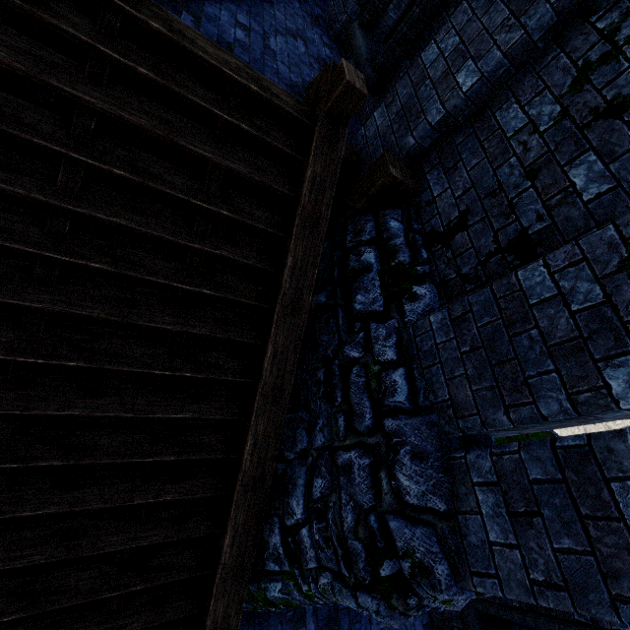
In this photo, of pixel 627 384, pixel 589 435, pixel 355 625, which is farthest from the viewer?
pixel 355 625

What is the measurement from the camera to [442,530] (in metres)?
2.20

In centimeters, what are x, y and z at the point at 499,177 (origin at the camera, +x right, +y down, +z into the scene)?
(161, -120, 275)

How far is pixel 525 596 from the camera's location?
1802 mm

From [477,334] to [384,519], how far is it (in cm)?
159

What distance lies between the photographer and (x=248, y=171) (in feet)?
9.86

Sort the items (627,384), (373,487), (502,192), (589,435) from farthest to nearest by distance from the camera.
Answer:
(502,192)
(373,487)
(589,435)
(627,384)

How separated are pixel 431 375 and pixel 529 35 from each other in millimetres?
2913

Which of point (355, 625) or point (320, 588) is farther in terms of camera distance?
point (355, 625)

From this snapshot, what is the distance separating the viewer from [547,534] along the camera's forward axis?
177cm

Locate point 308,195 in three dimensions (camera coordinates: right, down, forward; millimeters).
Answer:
(-65, -1221, 3217)

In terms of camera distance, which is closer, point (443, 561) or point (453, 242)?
point (443, 561)

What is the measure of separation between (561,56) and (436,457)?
3.32 m

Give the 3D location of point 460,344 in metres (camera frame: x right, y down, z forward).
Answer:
(1.12, 0.22, 2.44)

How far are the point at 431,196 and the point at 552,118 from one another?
111cm

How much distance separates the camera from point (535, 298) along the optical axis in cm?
207

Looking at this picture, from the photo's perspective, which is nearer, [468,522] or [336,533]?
[468,522]

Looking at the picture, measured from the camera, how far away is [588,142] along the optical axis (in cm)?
225

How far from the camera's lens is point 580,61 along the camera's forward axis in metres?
2.40

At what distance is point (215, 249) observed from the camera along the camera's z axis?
9.68ft

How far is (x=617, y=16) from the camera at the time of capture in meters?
2.26

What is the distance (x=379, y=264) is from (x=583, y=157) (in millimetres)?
1706

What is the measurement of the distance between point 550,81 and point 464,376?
2.50 metres
